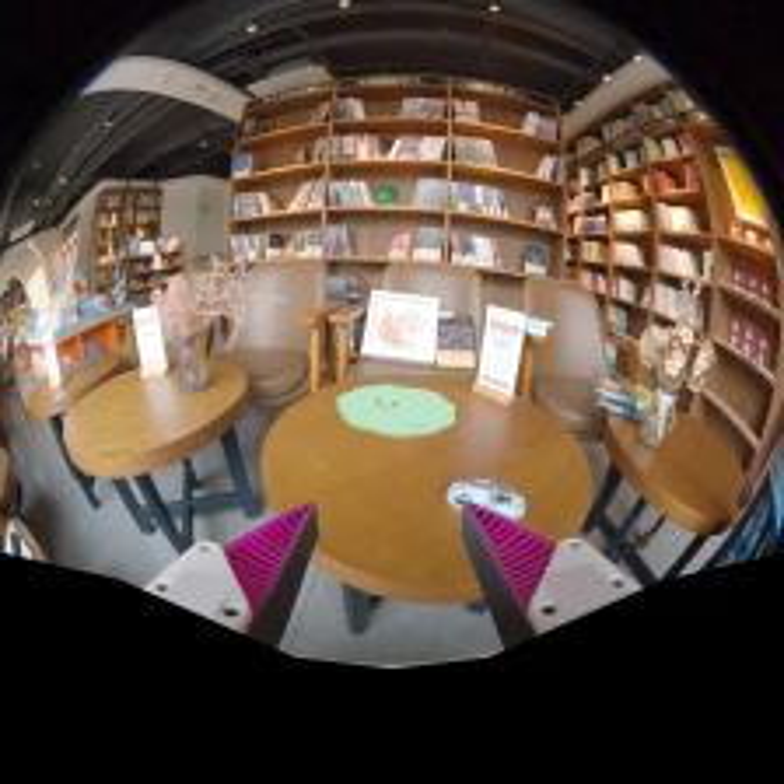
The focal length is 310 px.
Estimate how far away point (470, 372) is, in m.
1.161
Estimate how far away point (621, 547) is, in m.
0.726
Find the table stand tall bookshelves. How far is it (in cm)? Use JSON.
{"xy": [393, 183], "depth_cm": 201.6}
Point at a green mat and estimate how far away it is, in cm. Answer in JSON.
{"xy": [397, 411], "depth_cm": 63.9}
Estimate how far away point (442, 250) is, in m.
2.030
